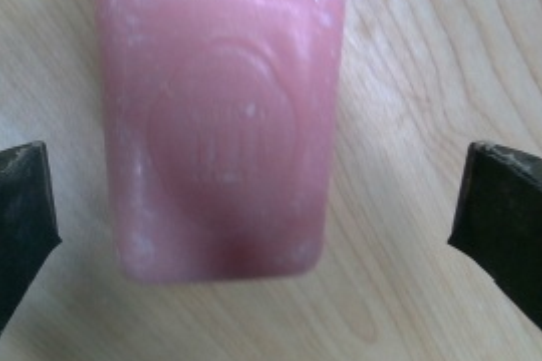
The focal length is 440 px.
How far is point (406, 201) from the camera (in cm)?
13.2
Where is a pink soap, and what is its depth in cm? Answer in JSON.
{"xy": [219, 21], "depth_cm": 8.0}
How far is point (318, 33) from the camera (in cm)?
8.3
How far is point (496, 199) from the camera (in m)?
0.07
